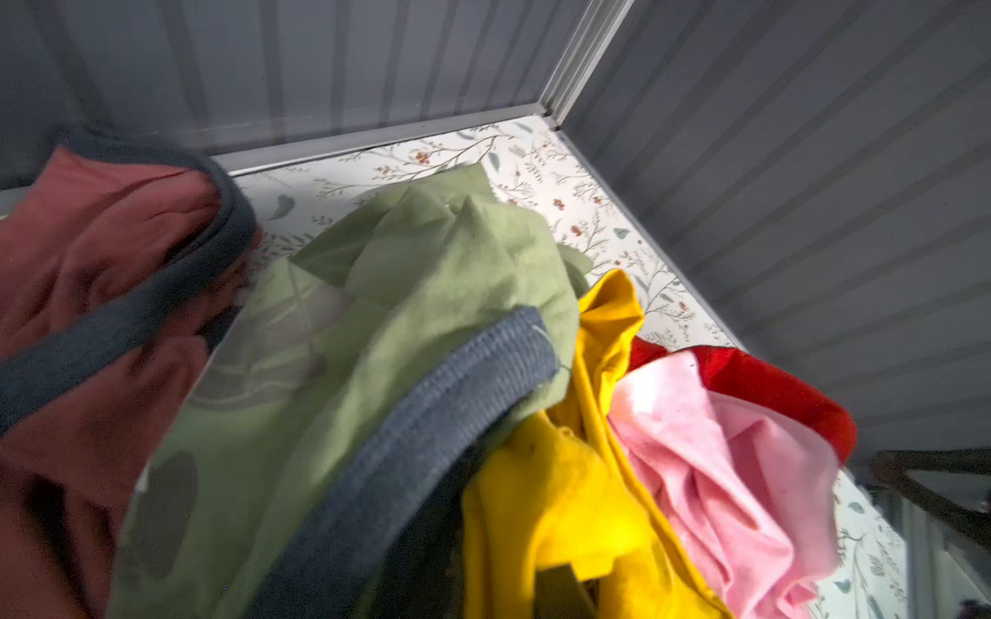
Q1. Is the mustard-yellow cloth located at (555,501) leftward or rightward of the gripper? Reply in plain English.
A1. To bring the tool in line with the mustard-yellow cloth, nudge it right.

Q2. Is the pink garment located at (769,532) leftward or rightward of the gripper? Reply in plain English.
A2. To bring the tool in line with the pink garment located at (769,532), nudge it right.

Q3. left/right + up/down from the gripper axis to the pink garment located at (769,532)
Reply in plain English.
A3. The alignment correction needed for the pink garment located at (769,532) in the gripper's frame is 139 millimetres to the right and 84 millimetres down.

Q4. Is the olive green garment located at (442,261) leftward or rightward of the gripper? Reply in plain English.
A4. To bring the tool in line with the olive green garment located at (442,261), nudge it left.

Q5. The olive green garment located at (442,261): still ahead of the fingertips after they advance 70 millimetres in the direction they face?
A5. no

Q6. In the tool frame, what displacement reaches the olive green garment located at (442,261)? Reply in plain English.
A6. In the end effector's own frame, reaching the olive green garment located at (442,261) takes a move of 13 millimetres to the left, 56 millimetres up and 29 millimetres forward.

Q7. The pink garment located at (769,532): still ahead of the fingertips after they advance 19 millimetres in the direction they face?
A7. yes

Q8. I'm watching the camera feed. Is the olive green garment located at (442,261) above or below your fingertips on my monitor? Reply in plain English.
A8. The olive green garment located at (442,261) appears above the fingertips in the photo.

